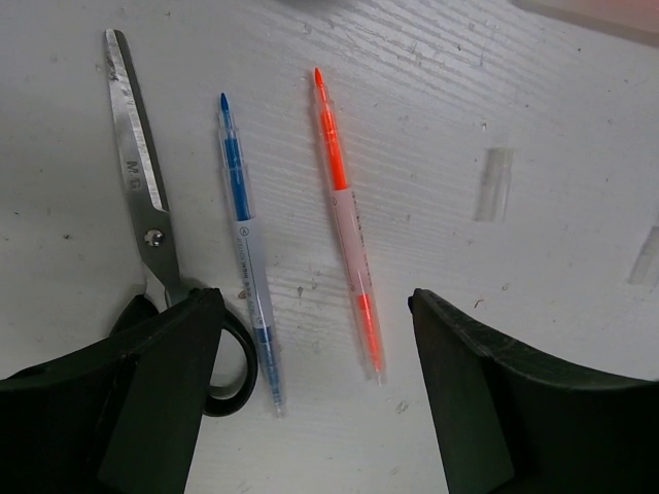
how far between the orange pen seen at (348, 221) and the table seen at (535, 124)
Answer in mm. 94mm
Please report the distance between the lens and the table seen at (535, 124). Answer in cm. 17.6cm
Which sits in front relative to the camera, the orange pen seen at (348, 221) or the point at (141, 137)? the point at (141, 137)
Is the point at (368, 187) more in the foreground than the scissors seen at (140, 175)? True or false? false
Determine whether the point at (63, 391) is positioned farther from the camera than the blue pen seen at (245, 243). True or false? false
